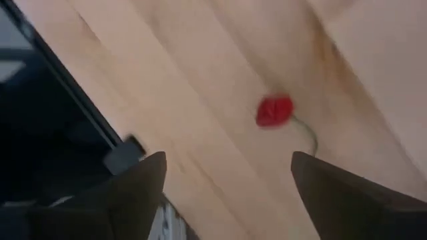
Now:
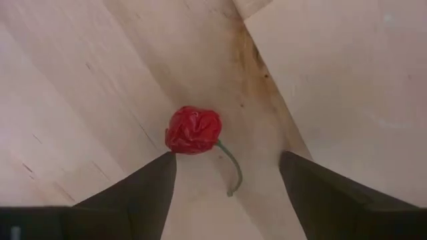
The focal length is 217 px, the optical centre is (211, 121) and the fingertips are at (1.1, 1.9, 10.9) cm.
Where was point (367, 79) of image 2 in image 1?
out of view
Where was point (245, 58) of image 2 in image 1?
[325, 53]
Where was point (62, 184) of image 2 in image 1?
[193, 153]
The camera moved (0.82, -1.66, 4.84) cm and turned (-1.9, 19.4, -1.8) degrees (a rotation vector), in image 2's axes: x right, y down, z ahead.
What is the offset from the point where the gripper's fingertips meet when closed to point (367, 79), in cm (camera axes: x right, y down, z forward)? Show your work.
Match in image 1: out of view, so can't triangulate
Depth by eye ≈ 9.0 cm
Right of the camera = (x - centre x) × depth / focal length = (367 - 211) × 9.0 / 217 = 6.5 cm
Down from the camera = (y - centre y) × depth / focal length = (79 - 121) × 9.0 / 217 = -1.7 cm
From the fingertips = (right, down, depth) - fingertips = (6.5, -1.7, 9.0) - (1.1, 1.9, 10.9) = (5.4, -3.6, -1.9) cm
Between the fingers? no
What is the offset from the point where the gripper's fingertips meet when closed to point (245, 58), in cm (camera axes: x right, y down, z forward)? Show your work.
Match in image 1: (325, 53)
Lens distortion: small
Corrected for the turn = (325, 53) rotated by (1.9, -19.4, 1.8) degrees = (245, 55)
Disparity in y = 55 - 58 = -3 px, too small to triangulate
Depth by eye ≈ 9.0 cm
Right of the camera = (x - centre x) × depth / focal length = (245 - 211) × 9.0 / 217 = 1.4 cm
Down from the camera = (y - centre y) × depth / focal length = (58 - 121) × 9.0 / 217 = -2.6 cm
From the fingertips = (right, down, depth) - fingertips = (1.4, -2.6, 9.0) - (1.1, 1.9, 10.9) = (0.3, -4.5, -1.9) cm
Between the fingers? no
